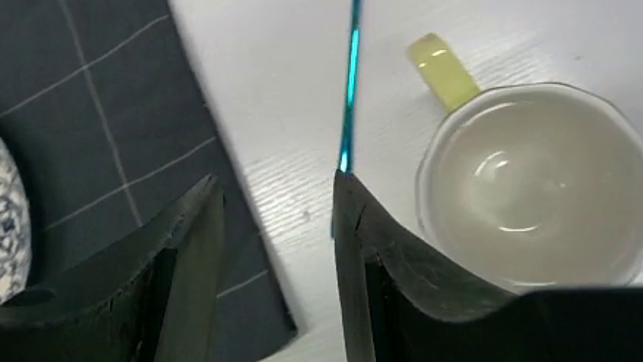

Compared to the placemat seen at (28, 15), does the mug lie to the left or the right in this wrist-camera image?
right

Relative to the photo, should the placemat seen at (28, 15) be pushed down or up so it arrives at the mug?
down

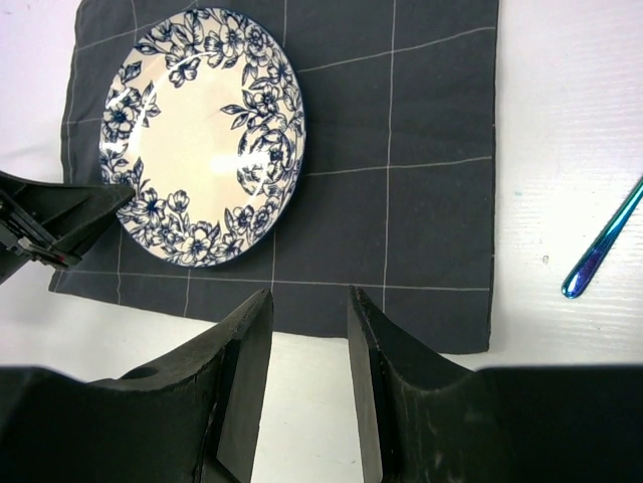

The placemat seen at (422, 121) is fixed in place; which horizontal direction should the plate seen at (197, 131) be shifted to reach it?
right

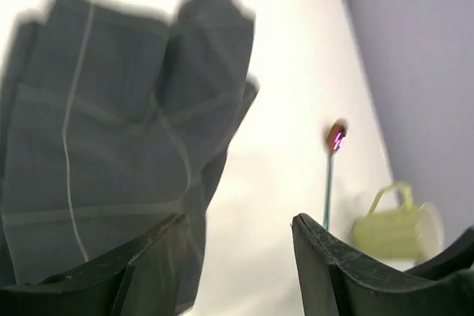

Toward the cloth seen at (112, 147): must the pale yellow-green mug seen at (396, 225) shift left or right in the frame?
left

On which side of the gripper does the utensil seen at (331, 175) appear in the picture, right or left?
right

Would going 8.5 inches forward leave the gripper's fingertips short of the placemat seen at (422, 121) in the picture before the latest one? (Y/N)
N

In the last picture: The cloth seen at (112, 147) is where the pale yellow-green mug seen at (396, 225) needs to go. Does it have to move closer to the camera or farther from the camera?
closer

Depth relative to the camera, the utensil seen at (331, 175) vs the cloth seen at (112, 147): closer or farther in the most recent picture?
farther

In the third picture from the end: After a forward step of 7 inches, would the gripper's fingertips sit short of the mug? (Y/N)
N

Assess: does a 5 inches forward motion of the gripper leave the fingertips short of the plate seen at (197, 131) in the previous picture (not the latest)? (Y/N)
Y

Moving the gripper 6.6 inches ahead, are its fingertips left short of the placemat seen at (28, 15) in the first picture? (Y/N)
Y

